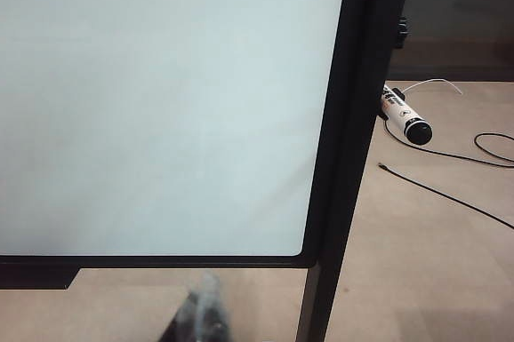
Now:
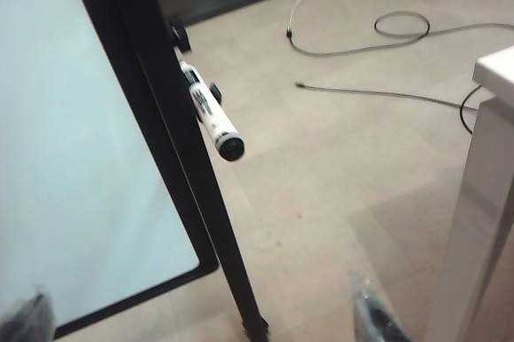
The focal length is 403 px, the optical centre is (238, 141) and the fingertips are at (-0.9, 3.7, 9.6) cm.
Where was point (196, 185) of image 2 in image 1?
[343, 173]
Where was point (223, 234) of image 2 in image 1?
[336, 238]
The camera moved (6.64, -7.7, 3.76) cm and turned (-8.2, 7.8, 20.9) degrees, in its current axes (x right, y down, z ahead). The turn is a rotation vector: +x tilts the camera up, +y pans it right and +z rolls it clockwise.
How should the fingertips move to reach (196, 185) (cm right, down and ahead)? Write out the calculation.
Same point in image 1: (343, 173)
Lens distortion: small
Corrected for the turn = (343, 173) rotated by (8.2, -7.8, -20.9) degrees = (282, 87)
Disparity in y = 87 − 185 = -98 px
Pixels from centre = 87 − 141 = -54 px
Depth = (focal length × move down − pixels from centre × move ahead) / disparity = (403 × (-7.7) − (-54) × 3.76) / (-98) = (-3103.1 − (-203.04)) / (-98) = -2900.06 / (-98) = 29.6 cm
Right of the camera = (x − centre x) × depth / focal length = (196 − 238) × 29.6 / 403 = -3.1 cm
Down from the camera = (y − centre y) × depth / focal length = (185 − 141) × 29.6 / 403 = 3.2 cm
From the fingertips = (right, down, depth) − fingertips = (-3.1, 3.2, 29.6) − (-0.9, 3.7, 9.6) = (-2.2, -0.5, 20.0) cm
Would closing now pinch that exact spot? no
